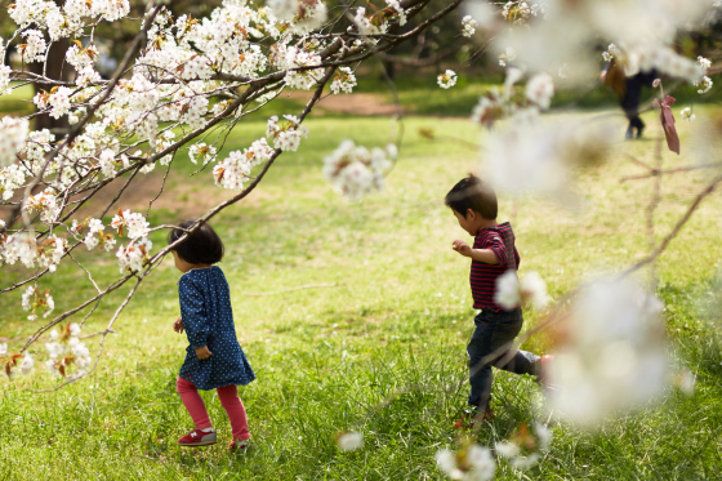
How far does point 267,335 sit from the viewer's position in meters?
6.28

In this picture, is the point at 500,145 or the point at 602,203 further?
the point at 602,203

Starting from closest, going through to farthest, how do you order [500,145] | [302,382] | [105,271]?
1. [500,145]
2. [302,382]
3. [105,271]

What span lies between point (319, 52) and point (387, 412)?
1.83 metres

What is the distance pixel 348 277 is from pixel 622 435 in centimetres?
482

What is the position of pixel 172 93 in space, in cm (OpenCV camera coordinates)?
(-83, -64, 351)

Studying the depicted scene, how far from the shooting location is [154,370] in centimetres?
538

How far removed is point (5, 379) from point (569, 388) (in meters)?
4.56

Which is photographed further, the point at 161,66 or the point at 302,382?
the point at 302,382

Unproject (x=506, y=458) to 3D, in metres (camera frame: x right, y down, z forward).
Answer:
(0.61, 0.93, 3.58)

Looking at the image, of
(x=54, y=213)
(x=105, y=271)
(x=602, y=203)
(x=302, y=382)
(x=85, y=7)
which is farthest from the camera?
(x=602, y=203)

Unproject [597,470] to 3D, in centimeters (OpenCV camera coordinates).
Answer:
(97, 94, 349)

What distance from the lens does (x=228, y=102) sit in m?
3.22

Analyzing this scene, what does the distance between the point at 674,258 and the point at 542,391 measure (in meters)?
4.06

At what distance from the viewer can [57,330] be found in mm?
2733

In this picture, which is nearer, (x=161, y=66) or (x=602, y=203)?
(x=161, y=66)

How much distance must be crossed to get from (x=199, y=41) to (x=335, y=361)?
7.89 ft

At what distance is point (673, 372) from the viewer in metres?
4.37

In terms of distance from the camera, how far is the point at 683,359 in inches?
186

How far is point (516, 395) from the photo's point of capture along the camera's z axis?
4307 millimetres

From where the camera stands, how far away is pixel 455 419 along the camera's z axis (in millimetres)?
3985

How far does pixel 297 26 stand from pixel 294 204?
968cm

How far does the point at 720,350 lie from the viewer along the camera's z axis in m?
4.77
